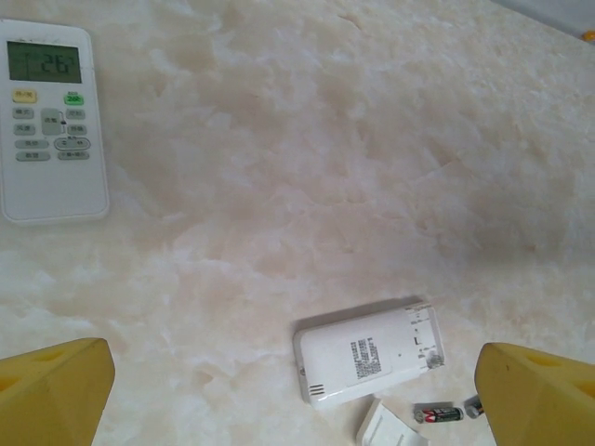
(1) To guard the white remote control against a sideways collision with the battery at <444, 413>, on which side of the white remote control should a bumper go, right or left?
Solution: right
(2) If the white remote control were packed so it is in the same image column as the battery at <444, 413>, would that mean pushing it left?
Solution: no
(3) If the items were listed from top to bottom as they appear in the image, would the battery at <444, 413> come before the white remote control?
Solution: no
